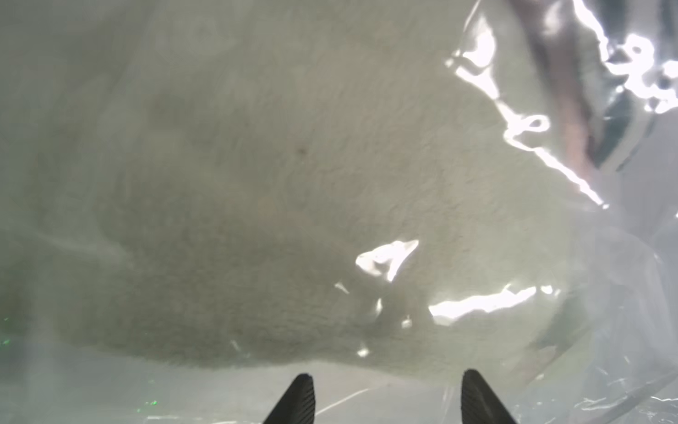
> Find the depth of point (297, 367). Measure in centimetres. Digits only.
14.6
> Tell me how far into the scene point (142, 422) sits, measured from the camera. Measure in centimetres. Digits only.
13.2
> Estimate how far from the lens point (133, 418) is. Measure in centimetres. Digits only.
13.1
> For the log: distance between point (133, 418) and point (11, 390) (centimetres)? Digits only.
3.9
